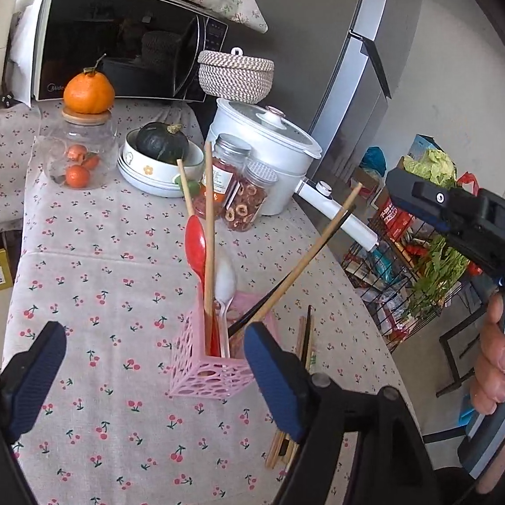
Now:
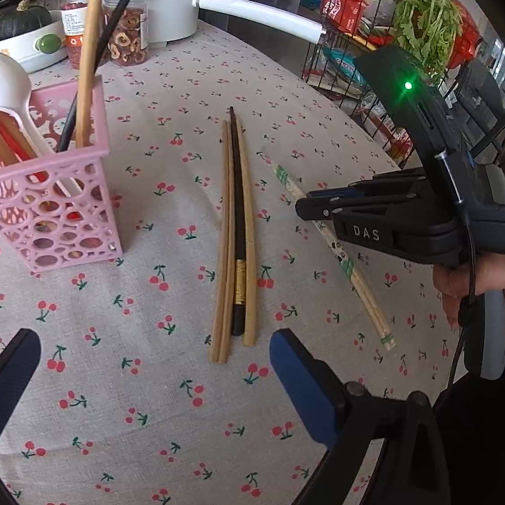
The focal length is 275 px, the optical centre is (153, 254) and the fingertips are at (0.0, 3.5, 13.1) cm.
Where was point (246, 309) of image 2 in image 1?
[289, 443]
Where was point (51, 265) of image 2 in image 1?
[184, 394]
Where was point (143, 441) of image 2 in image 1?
out of view
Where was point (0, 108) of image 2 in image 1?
[219, 300]
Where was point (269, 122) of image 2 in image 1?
[319, 317]
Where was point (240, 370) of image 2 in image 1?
[276, 474]
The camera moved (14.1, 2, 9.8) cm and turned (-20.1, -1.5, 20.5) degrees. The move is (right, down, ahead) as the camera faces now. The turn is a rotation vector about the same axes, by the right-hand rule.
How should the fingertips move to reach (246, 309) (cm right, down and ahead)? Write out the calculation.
In image 1: (289, 443)
Lens distortion: too large to triangulate
Depth by eye ~ 16.7 cm
Right of the camera ~ 5.9 cm
Down from the camera ~ 3.5 cm
Offset = (right, down, depth) - fingertips = (5.9, 3.5, 16.7) - (0.0, 3.5, 13.1) = (5.9, 0.0, 3.6) cm
Between the fingers? no
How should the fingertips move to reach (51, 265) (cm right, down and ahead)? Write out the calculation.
In image 1: (184, 394)
Lens distortion: too large to triangulate
Depth by eye ~ 18.0 cm
Right of the camera ~ -7.1 cm
Down from the camera ~ 0.8 cm
Offset = (right, down, depth) - fingertips = (-7.1, 0.8, 18.0) - (0.0, 3.5, 13.1) = (-7.1, -2.7, 4.9) cm
Between the fingers? no
